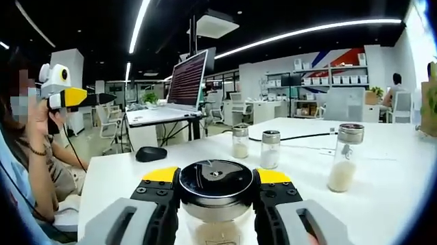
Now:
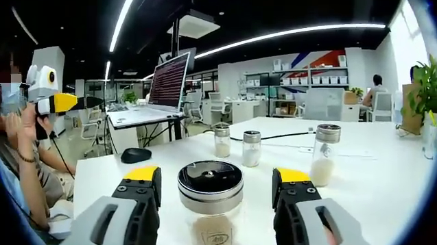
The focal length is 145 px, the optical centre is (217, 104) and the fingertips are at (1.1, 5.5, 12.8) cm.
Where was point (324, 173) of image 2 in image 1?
[345, 176]
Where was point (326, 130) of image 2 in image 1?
[349, 129]
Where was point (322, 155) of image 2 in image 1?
[343, 157]
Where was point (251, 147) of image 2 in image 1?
[270, 148]
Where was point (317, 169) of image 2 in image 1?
[338, 172]
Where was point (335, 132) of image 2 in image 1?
[359, 132]
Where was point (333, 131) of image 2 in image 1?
[356, 131]
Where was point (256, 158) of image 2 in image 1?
[275, 160]
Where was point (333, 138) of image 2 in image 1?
[355, 138]
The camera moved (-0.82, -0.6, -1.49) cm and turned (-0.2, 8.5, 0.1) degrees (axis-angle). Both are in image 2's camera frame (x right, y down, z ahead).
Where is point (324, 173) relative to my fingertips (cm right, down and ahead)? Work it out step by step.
Match in image 1: (345, 176)
Lens distortion: too large to triangulate
Estimated depth ≈ 20.0 cm
Right of the camera ≈ 20.9 cm
Down from the camera ≈ 13.5 cm
From the fingertips = (right, down, depth) - fingertips = (20.9, 13.5, 20.0) - (1.1, 5.5, 12.8) = (19.8, 8.0, 7.2) cm
Between the fingers? no
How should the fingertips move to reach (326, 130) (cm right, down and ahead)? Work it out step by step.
Match in image 1: (349, 129)
Lens distortion: too large to triangulate
Estimated depth ≈ 20.4 cm
Right of the camera ≈ 19.5 cm
Down from the camera ≈ 4.7 cm
From the fingertips = (right, down, depth) - fingertips = (19.5, 4.7, 20.4) - (1.1, 5.5, 12.8) = (18.4, -0.8, 7.6) cm
Between the fingers? no
